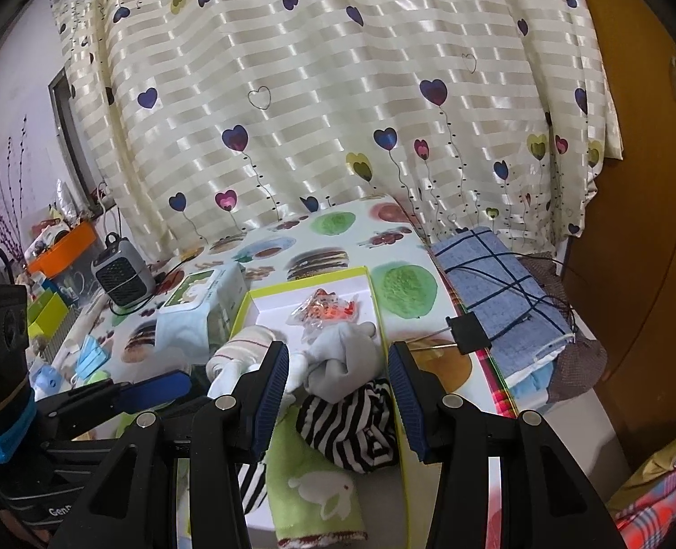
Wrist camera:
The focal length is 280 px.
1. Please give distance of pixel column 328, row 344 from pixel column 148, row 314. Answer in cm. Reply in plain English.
From pixel column 328, row 344 to pixel column 148, row 314 it is 41.1cm.
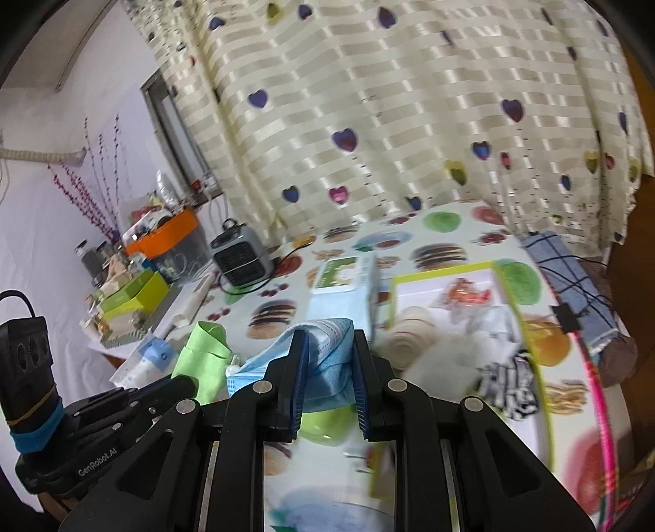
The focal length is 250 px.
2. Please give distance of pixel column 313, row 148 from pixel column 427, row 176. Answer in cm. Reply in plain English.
From pixel column 313, row 148 to pixel column 427, row 176 it is 29.3cm.
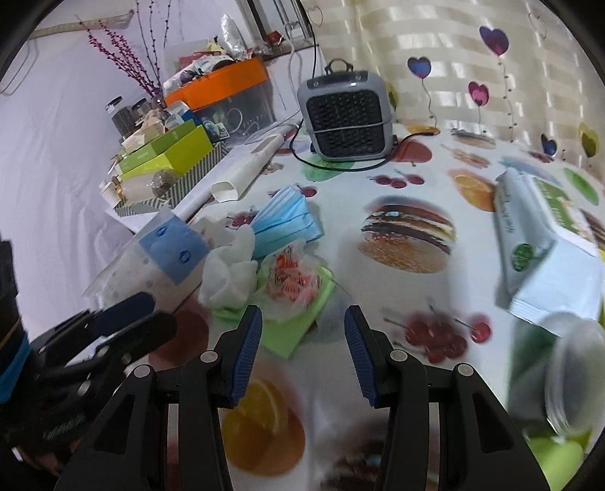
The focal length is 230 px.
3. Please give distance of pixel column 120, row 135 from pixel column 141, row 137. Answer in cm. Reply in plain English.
From pixel column 120, row 135 to pixel column 141, row 137 it is 48.9cm.
